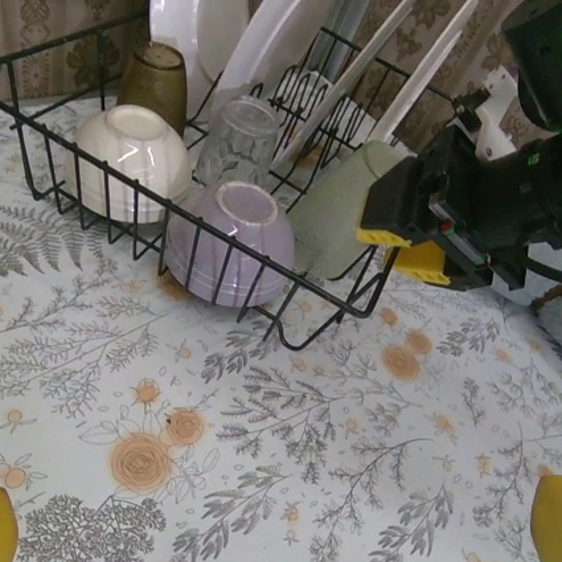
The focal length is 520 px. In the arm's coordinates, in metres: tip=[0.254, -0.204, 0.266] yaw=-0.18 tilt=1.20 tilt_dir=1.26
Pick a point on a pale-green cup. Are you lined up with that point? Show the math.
Pale-green cup: pixel (341, 218)
Spot straight below the gripper: below the picture
Error right in the picture: about 0.131 m
Error up in the picture: about 0.344 m
Picture right, in the arm's axes = (cos(yaw), sin(yaw)) = (cos(-0.18), sin(-0.18)) = (0.984, -0.179)
Picture up, in the arm's axes = (-sin(yaw), cos(yaw)) = (0.179, 0.984)
Move = error right * picture right + error up * picture up = 0.131 * (0.984, -0.179) + 0.344 * (0.179, 0.984) = (0.190, 0.315) m
Goal = tip + move = (0.254, -0.204) + (0.190, 0.315) = (0.444, 0.111) m
Distance to move = sqrt(0.190^2 + 0.315^2) = 0.368 m
Lined up (within 0.02 m)? 0.368 >= 0.02, so no
